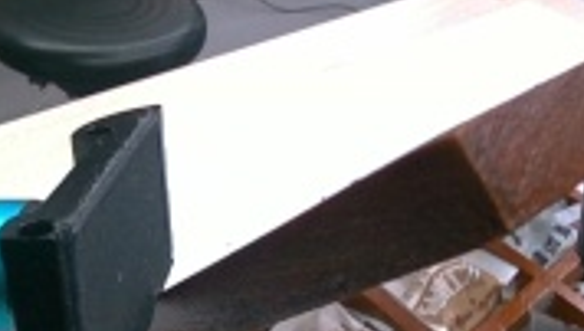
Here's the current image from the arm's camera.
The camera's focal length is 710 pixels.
[request] Is the gap between the camera and the spot at pixel column 388, row 24 smaller than 40 in?
A) Yes
B) No
[reply] A) Yes
[request] Where along the depth axis is the spot at pixel column 44, row 99, counting from the camera?
A) 62.3 in
B) 31.1 in
[reply] A) 62.3 in
[request] dist the spot at pixel column 83, row 63 to the spot at pixel column 175, row 31?
A) 8.0 in
B) 5.4 in
C) 3.6 in
[reply] B) 5.4 in
[request] I'd like the distance from the camera to the spot at pixel column 83, row 63.
A) 60.2 in
B) 12.8 in
C) 36.0 in
D) 21.5 in
[reply] C) 36.0 in
